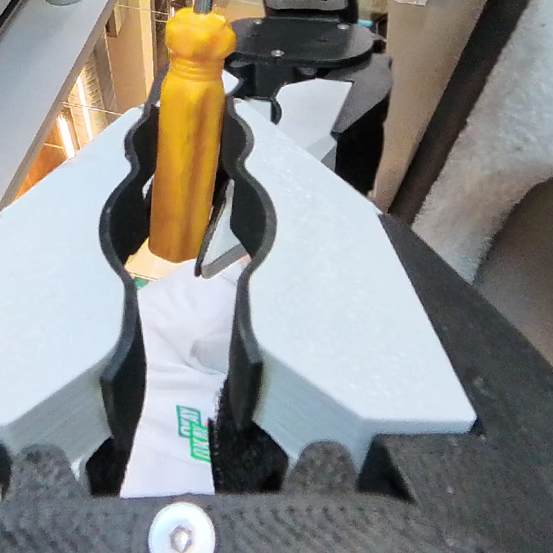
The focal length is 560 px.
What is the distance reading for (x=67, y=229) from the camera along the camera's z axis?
0.088 metres

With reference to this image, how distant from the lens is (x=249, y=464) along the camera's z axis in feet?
0.892

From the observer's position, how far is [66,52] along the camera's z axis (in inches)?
114.87

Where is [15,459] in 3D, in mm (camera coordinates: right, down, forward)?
(-29, 20, 63)

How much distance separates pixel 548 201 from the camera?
125 mm

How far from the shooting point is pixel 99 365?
0.072 metres

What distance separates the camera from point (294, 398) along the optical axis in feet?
0.243

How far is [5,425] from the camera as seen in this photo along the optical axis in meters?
0.064

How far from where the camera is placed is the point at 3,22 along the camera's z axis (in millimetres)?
2765

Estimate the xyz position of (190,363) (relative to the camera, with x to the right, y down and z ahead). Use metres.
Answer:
(-0.061, 0.054, 0.388)

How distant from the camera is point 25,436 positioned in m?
0.065
